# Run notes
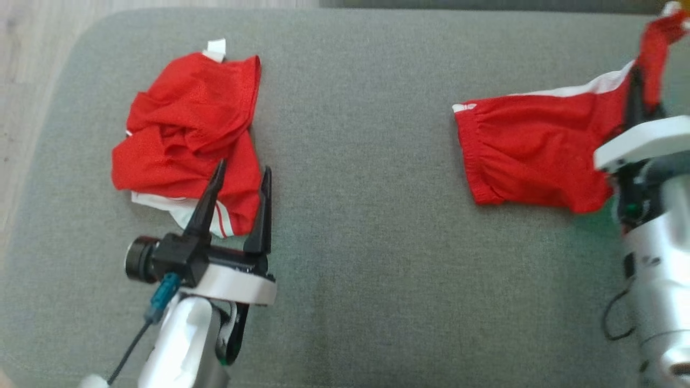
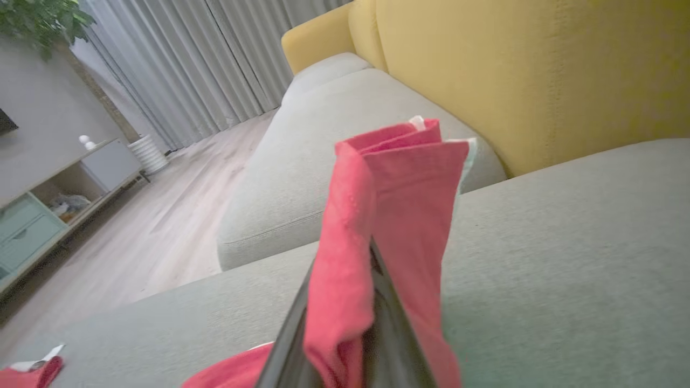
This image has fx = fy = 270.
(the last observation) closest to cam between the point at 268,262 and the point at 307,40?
The point at 268,262
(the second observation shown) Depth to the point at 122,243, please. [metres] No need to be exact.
1.6 metres
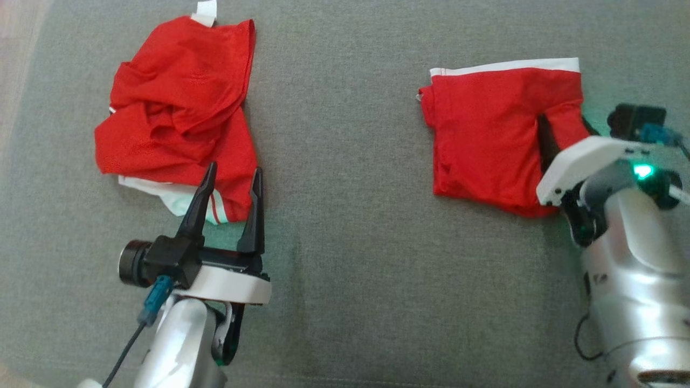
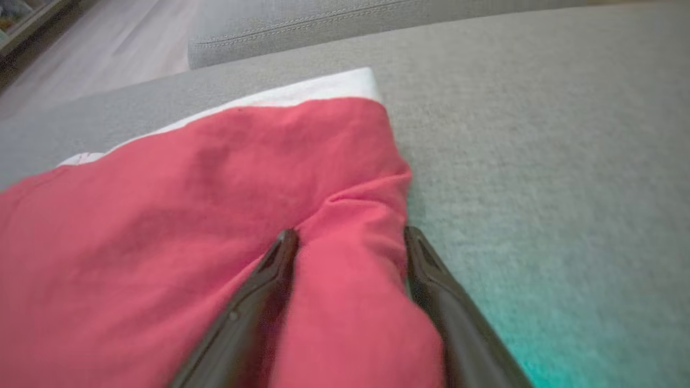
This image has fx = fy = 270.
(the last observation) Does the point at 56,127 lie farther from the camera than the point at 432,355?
Yes
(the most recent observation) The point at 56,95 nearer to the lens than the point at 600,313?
No
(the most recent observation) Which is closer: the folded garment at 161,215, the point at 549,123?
The folded garment at 161,215
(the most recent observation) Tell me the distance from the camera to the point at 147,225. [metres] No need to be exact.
0.1 metres
